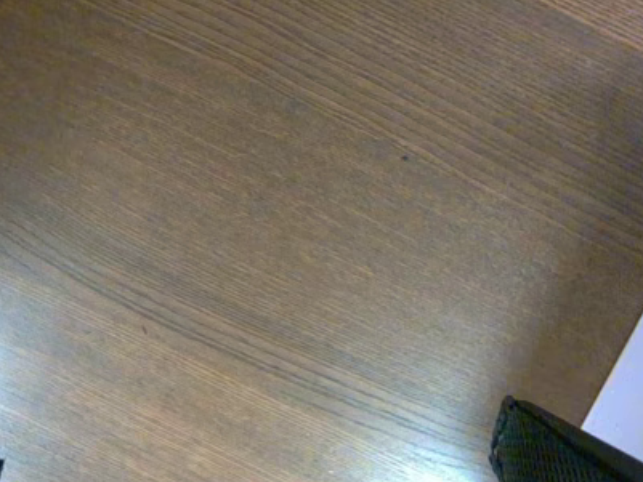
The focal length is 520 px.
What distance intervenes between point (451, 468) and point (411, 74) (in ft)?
0.828

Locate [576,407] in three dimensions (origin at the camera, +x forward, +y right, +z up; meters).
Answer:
(0.349, 0.159, -0.106)

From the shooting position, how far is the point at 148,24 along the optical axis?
0.299 m

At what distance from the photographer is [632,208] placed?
0.330 meters

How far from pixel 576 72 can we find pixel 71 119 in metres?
0.298

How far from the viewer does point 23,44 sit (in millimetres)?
296

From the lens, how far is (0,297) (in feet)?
1.054

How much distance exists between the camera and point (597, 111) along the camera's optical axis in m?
0.319

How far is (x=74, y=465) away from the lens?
1.126ft

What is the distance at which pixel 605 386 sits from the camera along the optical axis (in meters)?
0.346

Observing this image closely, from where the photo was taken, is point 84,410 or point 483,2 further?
point 84,410

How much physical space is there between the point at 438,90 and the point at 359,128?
0.162ft

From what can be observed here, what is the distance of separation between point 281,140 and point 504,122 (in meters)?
0.129

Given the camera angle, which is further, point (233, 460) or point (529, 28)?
point (233, 460)

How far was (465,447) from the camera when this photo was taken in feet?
1.153

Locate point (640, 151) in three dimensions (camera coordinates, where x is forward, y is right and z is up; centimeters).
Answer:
(32.4, 18.1, 5.1)

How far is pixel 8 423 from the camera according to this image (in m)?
0.336

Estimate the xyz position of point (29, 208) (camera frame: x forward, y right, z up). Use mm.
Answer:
(313, -187, 21)

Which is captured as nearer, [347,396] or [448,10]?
[448,10]

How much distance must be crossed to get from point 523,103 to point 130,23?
0.768ft
